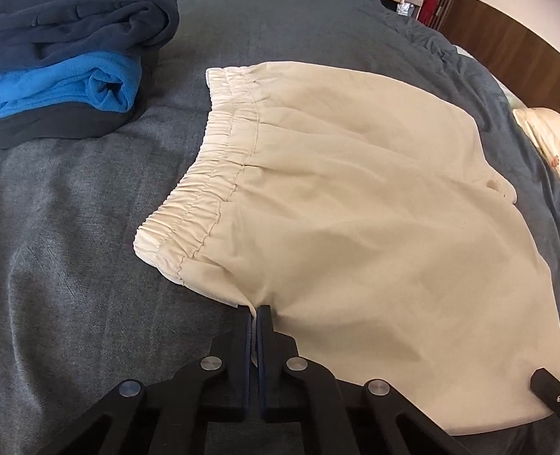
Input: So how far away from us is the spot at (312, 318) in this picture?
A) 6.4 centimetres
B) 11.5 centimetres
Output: B) 11.5 centimetres
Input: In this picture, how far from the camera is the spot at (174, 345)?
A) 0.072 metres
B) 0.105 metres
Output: B) 0.105 metres
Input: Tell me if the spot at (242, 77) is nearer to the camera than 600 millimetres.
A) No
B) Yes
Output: B) Yes
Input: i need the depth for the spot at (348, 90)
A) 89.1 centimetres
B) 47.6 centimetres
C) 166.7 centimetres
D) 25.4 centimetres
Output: D) 25.4 centimetres
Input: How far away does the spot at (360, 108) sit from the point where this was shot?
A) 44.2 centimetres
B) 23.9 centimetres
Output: B) 23.9 centimetres
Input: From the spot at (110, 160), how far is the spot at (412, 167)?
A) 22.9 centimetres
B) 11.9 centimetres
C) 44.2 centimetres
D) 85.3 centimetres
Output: A) 22.9 centimetres
